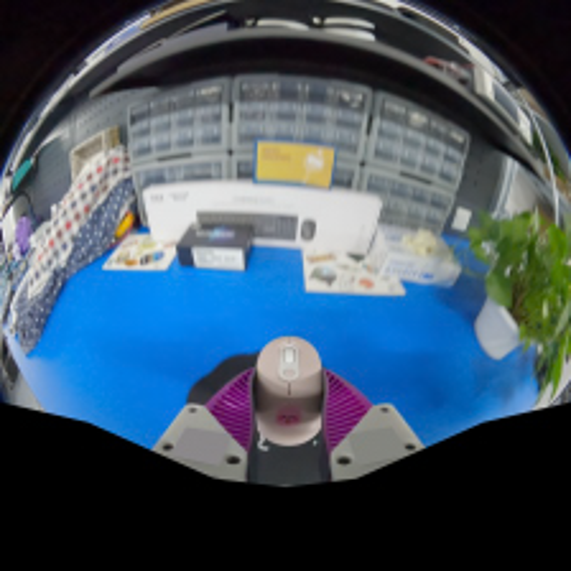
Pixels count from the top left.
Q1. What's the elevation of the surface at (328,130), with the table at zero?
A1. approximately 26.8 cm

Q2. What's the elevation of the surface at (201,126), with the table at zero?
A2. approximately 27.4 cm

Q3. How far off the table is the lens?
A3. approximately 28.2 cm

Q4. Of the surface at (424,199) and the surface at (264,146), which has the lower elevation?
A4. the surface at (424,199)

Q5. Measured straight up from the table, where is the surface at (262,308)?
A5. approximately 0.0 cm

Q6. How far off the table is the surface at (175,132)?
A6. approximately 26.8 cm

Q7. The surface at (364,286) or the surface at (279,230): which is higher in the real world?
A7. the surface at (279,230)

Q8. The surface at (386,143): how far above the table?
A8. approximately 26.6 cm

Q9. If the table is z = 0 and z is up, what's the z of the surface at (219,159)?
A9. approximately 18.8 cm

